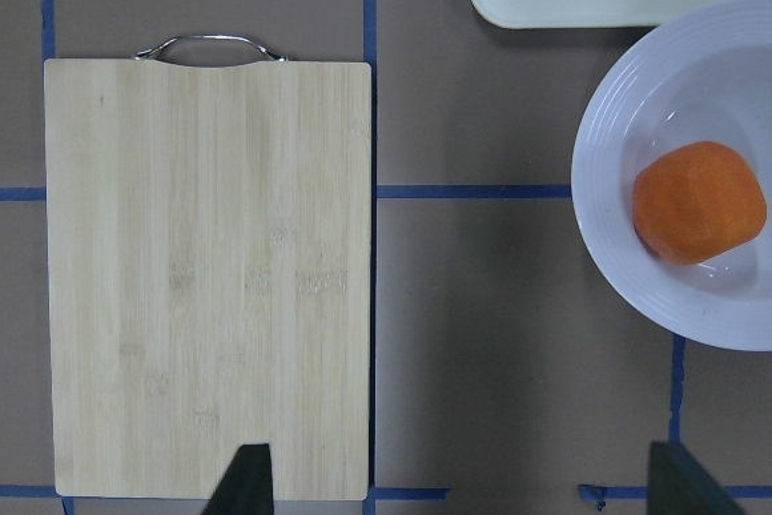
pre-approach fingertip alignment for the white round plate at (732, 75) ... 0.218 meters to the right; 0.143 meters up.
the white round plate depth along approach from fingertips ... 0.289 meters.
